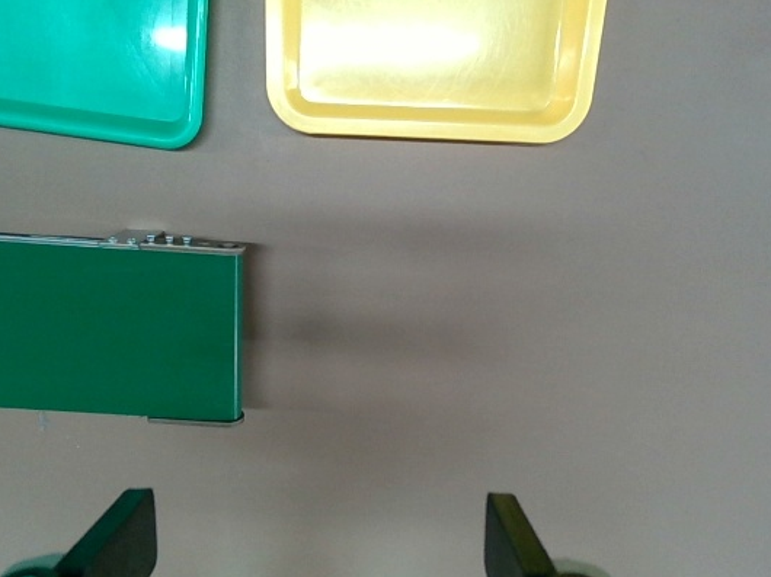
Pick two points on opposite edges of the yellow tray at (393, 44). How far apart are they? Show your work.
Real span ~ 26.2 cm
Opposite edges: (266, 46), (598, 46)
Span in pixels = 598 - 266 = 332 px
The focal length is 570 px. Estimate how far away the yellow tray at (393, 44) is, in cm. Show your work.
Depth = focal length * real span / span in pixels = 570 * 26.2 / 332 = 45.0 cm
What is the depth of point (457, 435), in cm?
57.8
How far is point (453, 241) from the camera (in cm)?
51.7
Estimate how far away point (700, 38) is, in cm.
46.6
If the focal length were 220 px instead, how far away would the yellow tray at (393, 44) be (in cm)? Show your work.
Depth = focal length * real span / span in pixels = 220 * 26.2 / 332 = 17.4 cm
